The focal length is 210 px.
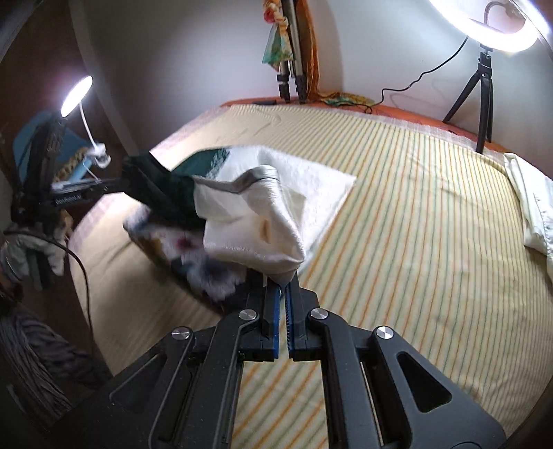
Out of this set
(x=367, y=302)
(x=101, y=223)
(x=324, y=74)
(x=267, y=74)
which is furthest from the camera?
(x=267, y=74)

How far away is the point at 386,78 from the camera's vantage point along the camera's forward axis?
13.65 inches

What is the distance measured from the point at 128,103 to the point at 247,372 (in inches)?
58.33

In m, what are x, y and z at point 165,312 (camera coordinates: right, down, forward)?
(-0.115, 0.098, 0.179)

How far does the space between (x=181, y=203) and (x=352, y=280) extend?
0.184 meters

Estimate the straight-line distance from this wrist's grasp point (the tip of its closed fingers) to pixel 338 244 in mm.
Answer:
89

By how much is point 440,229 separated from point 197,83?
0.812 metres

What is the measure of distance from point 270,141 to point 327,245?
0.221 metres

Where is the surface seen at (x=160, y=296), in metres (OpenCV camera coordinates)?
(-0.126, 0.086, 0.192)

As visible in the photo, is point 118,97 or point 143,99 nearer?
point 143,99

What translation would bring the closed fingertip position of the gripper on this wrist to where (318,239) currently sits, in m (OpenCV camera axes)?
(0.038, -0.015, 0.074)

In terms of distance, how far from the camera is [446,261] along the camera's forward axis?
0.510ft

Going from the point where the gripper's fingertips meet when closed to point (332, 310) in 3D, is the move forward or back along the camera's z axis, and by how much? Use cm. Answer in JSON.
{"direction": "forward", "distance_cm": 2.8}

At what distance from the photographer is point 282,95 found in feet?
1.527

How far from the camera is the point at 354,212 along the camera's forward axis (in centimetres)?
21.6

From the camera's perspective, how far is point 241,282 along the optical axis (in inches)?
6.44

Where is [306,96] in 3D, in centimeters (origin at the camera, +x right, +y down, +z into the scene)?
(6.7, -28.2, 43.8)

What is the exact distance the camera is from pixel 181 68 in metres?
0.587

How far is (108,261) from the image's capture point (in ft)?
0.810

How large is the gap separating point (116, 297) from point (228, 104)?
61.3cm

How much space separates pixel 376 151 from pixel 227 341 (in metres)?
0.304

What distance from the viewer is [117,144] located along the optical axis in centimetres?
120.2

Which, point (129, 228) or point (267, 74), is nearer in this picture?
point (129, 228)

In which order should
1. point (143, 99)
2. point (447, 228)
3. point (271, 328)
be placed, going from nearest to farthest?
point (271, 328)
point (447, 228)
point (143, 99)

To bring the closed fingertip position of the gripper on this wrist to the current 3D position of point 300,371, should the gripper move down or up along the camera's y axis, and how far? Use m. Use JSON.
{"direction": "down", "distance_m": 0.081}

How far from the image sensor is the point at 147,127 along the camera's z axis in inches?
40.68

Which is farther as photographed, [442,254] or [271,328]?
[442,254]
